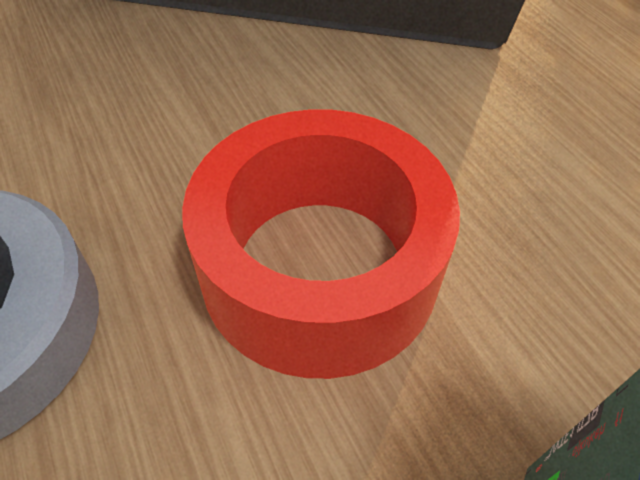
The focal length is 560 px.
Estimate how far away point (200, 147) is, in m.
0.31
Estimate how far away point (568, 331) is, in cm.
24.5
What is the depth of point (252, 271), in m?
0.20
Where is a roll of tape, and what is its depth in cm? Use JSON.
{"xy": [320, 175], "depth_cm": 26.8}
